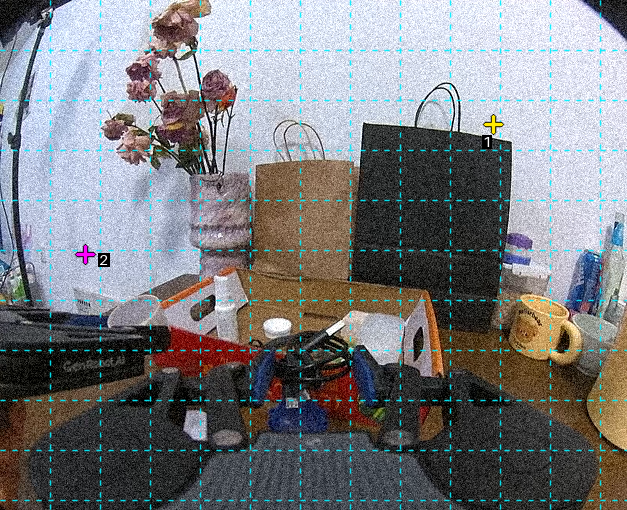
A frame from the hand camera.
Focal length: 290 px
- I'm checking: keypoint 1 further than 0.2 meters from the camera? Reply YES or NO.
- YES
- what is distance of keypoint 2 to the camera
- Keypoint 2 sits about 0.884 meters away.
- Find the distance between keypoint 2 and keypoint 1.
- ~1.355 meters
